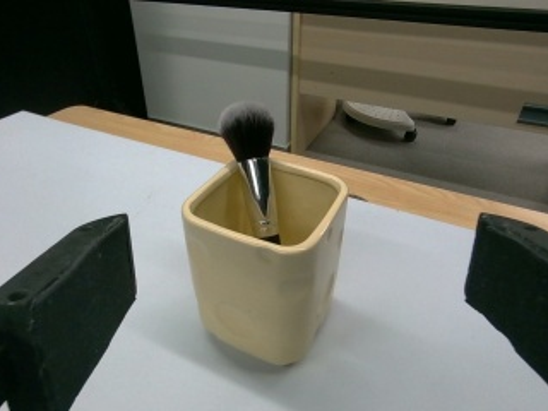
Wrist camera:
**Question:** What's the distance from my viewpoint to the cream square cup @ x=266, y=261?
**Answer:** approximately 18.4 centimeters

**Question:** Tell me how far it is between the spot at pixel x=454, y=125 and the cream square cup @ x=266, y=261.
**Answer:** approximately 213.4 centimeters

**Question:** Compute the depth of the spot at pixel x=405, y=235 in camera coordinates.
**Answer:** approximately 35.4 centimeters

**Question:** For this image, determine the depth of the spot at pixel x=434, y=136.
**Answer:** approximately 192.2 centimeters

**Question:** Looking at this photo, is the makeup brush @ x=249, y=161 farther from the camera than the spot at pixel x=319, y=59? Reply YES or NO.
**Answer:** NO

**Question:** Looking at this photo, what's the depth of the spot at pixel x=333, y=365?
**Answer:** approximately 24.7 centimeters

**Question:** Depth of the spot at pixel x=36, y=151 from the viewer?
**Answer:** approximately 49.1 centimeters

